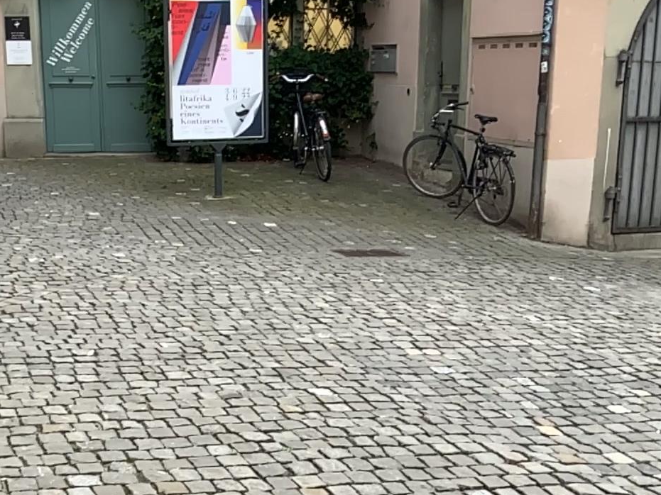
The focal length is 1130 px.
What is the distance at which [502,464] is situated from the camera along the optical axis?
4195mm

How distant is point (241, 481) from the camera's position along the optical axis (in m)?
3.75

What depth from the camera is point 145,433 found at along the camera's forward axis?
13.6ft

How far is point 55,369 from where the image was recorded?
486cm
